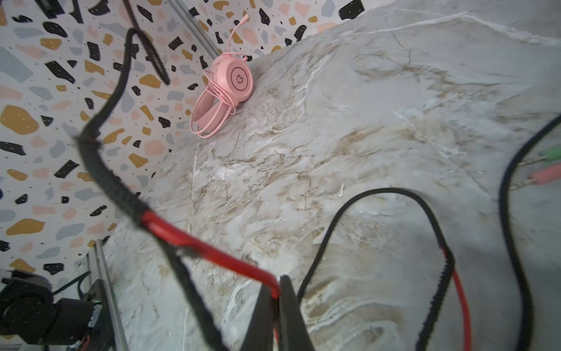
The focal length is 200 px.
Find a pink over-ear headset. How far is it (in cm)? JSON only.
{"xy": [228, 87], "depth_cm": 47.6}
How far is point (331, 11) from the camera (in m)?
0.488
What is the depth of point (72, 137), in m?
0.555
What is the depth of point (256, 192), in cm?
31.8
